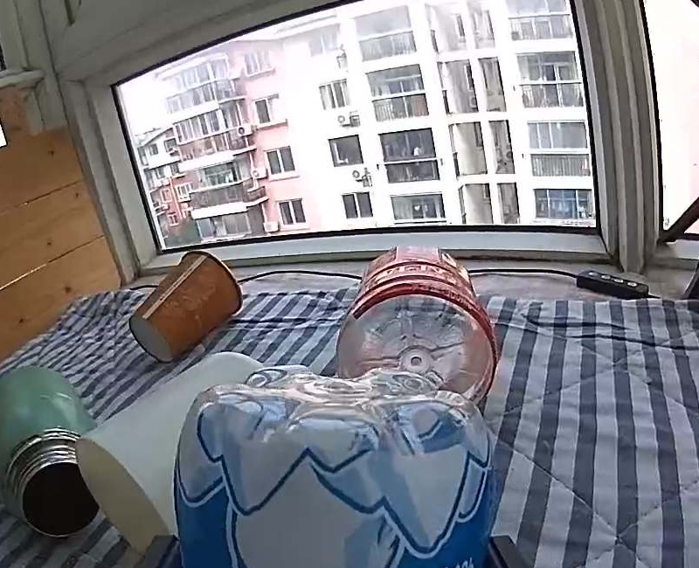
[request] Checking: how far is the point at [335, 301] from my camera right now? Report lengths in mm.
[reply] It's about 498 mm away.
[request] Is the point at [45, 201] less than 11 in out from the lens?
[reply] no
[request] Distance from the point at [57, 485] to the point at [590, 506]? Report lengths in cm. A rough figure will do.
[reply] ~27 cm
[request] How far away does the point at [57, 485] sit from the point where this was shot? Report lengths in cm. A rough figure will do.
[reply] The point at [57, 485] sits about 24 cm away.
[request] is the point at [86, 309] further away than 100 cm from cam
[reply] no
